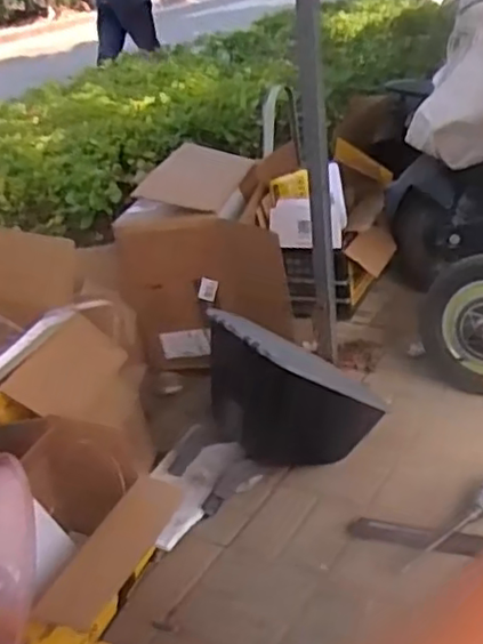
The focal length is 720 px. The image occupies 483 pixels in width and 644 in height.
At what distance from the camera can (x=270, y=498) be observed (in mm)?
1401

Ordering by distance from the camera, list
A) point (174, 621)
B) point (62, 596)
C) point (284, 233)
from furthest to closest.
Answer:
1. point (284, 233)
2. point (174, 621)
3. point (62, 596)

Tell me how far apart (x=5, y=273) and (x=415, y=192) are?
1.099m

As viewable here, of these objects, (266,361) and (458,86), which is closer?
(266,361)

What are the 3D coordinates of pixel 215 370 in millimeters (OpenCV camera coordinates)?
(-54, 101, 1486)

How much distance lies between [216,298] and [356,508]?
2.238ft

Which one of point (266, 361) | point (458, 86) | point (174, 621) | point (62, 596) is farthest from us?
point (458, 86)

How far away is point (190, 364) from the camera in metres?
1.934

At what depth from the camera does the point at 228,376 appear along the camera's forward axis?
4.729 feet

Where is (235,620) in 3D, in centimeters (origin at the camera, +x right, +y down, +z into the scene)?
(-1.0, 48.9, 114.4)

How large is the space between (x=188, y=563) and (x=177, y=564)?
21mm

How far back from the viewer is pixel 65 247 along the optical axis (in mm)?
1605

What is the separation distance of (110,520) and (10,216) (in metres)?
1.504

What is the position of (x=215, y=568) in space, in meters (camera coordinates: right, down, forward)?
(-0.048, 0.440, 1.259)

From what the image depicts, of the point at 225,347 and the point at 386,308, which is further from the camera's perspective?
the point at 386,308

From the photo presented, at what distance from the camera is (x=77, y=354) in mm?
1368

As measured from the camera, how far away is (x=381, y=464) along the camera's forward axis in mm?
1420

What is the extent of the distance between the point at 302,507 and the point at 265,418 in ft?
0.614

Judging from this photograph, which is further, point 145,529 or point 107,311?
point 107,311

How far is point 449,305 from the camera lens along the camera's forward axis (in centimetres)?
159.4

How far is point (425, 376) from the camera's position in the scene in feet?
5.862

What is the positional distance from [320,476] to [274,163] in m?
0.969

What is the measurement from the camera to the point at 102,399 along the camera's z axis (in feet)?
4.626
